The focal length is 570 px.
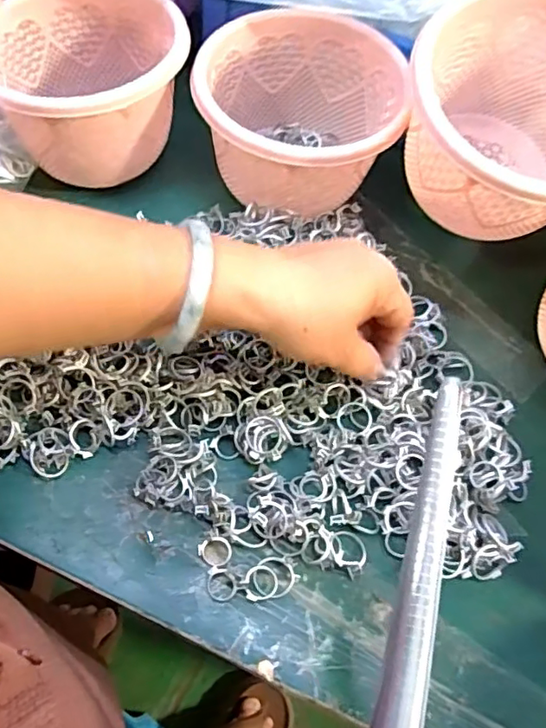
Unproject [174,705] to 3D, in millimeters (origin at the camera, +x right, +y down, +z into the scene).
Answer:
(-164, 568, 869)

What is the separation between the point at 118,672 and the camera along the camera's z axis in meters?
0.896

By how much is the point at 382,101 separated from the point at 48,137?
0.245m

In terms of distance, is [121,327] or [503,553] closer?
[121,327]

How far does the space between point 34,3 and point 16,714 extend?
478mm

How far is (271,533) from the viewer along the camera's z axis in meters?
0.323

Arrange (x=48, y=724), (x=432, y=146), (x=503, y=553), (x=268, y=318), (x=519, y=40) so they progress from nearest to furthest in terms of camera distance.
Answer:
(x=48, y=724), (x=268, y=318), (x=503, y=553), (x=432, y=146), (x=519, y=40)

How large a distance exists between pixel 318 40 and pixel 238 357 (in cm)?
25.5

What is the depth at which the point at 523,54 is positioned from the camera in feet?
1.411

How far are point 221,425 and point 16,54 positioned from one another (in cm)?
32.5

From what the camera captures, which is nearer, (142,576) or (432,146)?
(142,576)

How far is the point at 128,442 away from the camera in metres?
0.348

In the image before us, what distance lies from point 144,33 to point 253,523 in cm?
37.8

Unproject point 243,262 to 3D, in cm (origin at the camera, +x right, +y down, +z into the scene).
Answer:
(-1.6, -4.8, 29.5)

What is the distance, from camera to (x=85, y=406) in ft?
1.142

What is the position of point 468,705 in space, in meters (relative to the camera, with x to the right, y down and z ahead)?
(0.104, 0.185, 0.296)

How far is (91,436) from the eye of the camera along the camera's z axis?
340 millimetres

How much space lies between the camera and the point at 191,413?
0.366m

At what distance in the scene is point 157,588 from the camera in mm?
306

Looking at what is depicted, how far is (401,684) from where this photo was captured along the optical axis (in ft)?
0.787

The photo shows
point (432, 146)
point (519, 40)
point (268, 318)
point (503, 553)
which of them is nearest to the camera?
point (268, 318)

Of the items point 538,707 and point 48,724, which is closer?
point 48,724

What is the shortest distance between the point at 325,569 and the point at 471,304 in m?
0.237
